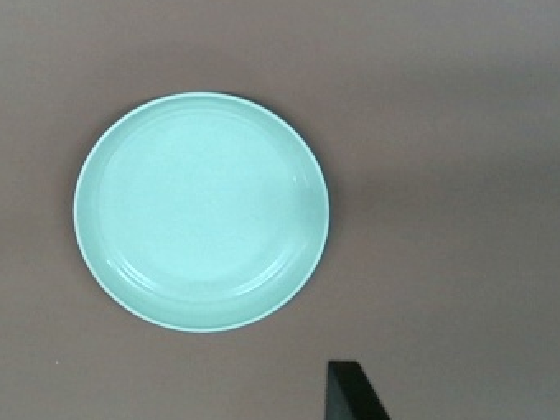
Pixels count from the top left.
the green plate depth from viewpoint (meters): 0.515
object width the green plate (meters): 0.197
